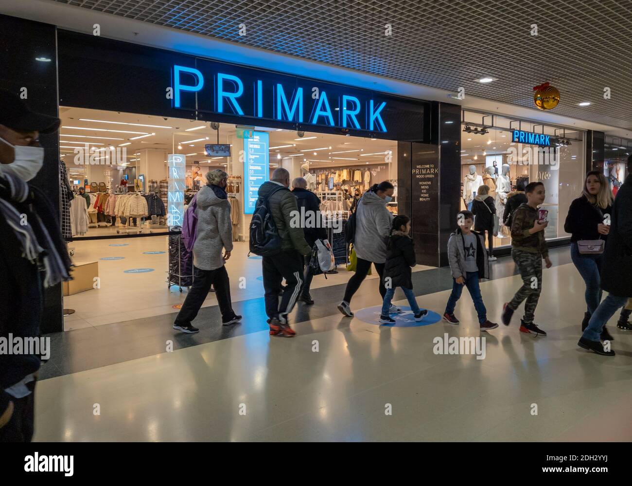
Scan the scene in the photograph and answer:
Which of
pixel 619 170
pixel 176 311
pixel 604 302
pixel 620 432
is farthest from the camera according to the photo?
pixel 619 170

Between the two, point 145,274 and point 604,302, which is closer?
point 604,302

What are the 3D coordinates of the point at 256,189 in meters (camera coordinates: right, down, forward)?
(-1.67, -1.48, 12.91)

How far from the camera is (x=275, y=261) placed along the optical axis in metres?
4.38

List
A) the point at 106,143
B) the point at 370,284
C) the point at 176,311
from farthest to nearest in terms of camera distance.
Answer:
the point at 106,143
the point at 370,284
the point at 176,311

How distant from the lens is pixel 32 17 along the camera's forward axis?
4.34 metres

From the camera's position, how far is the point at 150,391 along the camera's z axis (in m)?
3.21

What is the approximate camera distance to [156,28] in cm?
480

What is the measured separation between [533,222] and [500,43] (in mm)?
2491

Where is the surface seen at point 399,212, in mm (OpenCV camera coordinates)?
(1692, -622, 9367)

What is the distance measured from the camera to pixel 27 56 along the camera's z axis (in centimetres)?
436

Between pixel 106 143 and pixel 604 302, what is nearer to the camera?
pixel 604 302

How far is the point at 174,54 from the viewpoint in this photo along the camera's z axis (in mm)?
5531

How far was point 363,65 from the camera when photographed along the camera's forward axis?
6.35 meters

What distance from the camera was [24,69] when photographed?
4.34 meters

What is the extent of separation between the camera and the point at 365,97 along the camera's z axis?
7.55 m

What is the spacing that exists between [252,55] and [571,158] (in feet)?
34.3

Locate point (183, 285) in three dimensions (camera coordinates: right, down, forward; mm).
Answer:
(-1889, 610, 6582)

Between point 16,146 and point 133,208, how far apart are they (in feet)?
51.1

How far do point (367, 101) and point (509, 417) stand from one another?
5835 millimetres

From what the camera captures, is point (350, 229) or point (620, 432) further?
point (350, 229)

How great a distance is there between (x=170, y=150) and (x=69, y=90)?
15.3m

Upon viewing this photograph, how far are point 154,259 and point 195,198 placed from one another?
569 cm
